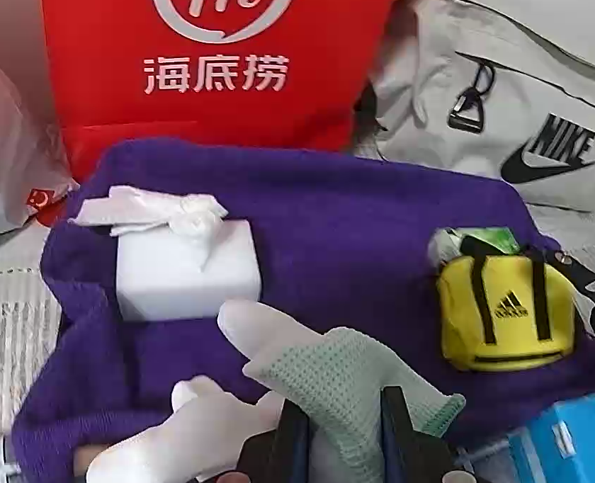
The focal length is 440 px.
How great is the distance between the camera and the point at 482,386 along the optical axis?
243mm

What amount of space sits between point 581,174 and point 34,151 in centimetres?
49.5

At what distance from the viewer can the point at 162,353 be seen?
22.6 cm

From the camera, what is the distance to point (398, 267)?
0.302 m

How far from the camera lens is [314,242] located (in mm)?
304

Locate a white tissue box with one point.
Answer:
(188, 272)

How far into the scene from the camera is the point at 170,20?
0.774ft

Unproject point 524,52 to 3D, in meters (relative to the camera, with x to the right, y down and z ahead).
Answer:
(0.189, -0.170, 0.314)

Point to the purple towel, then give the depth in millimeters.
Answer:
(350, 215), 327 millimeters

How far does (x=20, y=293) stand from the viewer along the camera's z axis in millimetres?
241

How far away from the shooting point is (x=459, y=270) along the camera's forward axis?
0.263 meters

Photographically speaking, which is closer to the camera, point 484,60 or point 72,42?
point 72,42

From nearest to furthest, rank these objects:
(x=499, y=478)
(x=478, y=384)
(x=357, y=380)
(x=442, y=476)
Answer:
1. (x=442, y=476)
2. (x=357, y=380)
3. (x=499, y=478)
4. (x=478, y=384)

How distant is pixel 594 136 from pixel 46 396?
489 mm

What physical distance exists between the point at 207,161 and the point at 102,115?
0.085 meters

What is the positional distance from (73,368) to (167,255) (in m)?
0.082

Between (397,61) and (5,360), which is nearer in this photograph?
(5,360)

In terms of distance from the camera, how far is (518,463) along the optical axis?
0.215m

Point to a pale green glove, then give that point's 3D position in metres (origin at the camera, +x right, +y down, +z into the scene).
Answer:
(350, 371), at (0.013, 0.033, 0.107)

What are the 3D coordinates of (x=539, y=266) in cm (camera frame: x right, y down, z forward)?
(16.6, 1.4, 26.7)

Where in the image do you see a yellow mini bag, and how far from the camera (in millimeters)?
(503,314), 261 millimeters
